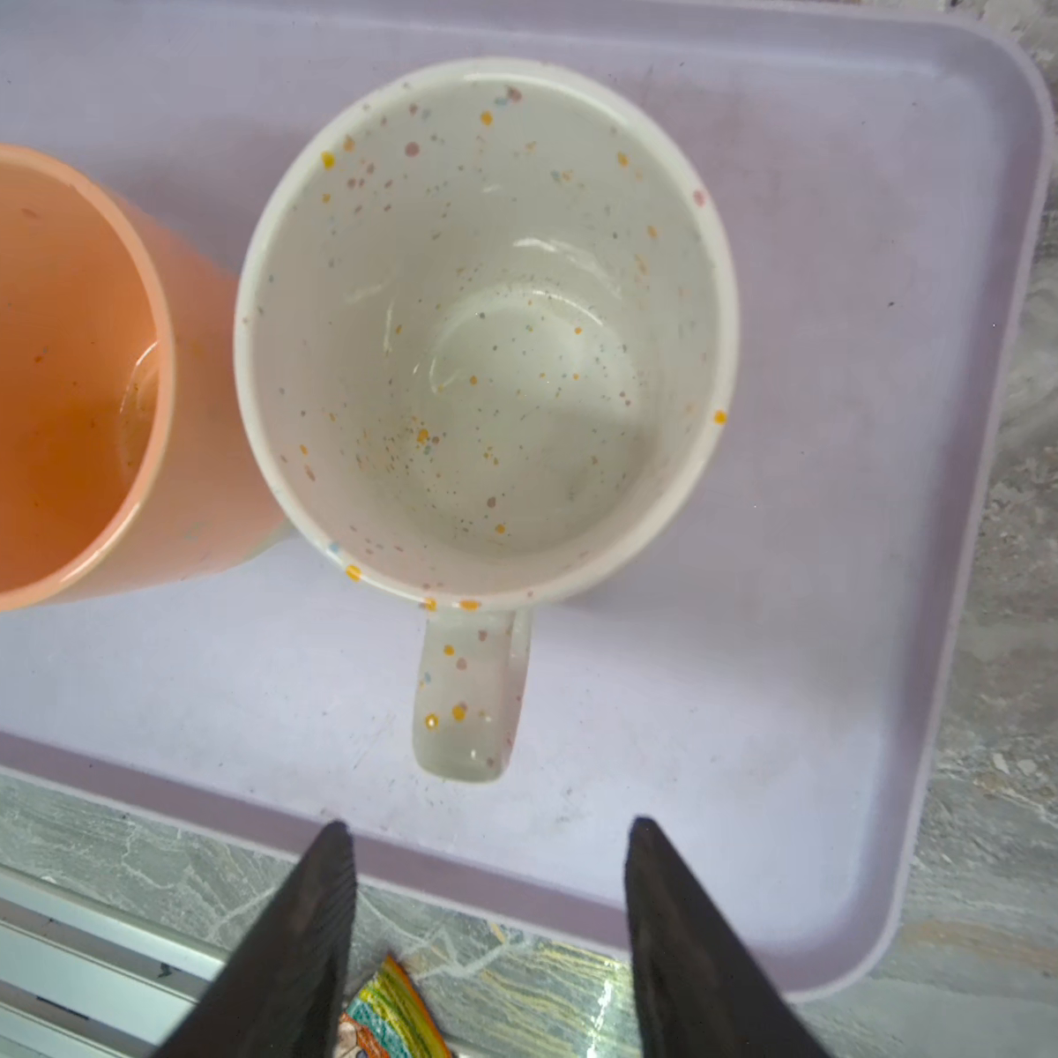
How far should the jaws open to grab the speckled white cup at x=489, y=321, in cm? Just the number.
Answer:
8.7
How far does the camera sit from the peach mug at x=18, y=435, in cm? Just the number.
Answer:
17.1
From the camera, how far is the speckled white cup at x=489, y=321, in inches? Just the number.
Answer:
7.5
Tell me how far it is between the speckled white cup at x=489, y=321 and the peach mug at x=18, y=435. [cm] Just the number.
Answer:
14.2
